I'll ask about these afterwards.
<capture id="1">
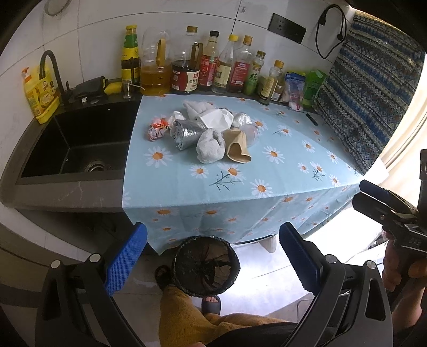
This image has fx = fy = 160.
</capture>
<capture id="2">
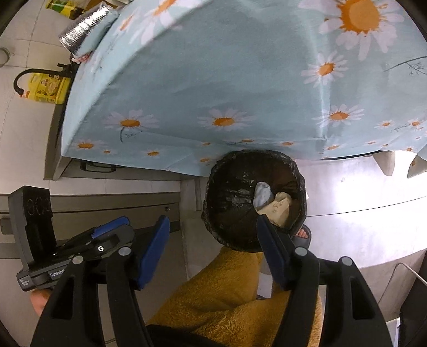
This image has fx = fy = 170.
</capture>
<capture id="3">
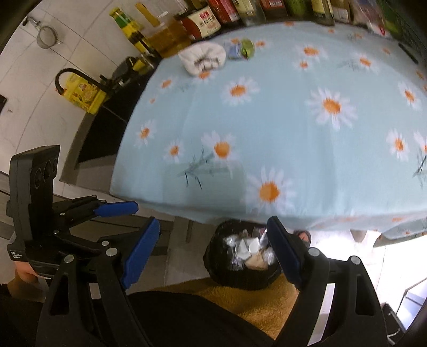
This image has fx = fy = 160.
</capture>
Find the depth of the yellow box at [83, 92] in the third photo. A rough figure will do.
approximately 0.49 meters
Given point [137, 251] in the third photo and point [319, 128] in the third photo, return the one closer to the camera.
point [137, 251] in the third photo
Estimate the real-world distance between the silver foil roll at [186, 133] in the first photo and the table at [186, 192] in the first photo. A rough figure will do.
approximately 0.12 meters
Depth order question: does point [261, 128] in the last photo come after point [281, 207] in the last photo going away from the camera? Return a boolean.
true
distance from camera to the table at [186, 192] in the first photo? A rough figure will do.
approximately 0.32 meters
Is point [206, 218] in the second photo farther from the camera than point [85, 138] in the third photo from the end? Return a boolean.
false
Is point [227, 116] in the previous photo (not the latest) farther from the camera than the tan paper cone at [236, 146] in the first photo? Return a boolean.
false
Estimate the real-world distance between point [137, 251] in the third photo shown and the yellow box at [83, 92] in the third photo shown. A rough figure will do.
approximately 0.80 meters
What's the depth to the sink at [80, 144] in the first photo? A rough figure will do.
approximately 0.54 meters
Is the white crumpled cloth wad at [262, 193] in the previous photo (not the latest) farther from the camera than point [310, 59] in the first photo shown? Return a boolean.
false
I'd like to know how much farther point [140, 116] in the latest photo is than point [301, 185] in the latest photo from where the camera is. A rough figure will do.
approximately 0.18 meters
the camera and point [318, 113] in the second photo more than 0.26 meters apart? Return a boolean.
false
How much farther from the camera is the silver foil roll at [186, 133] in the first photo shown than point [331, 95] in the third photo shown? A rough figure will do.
0.19 meters
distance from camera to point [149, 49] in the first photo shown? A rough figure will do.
approximately 0.39 meters
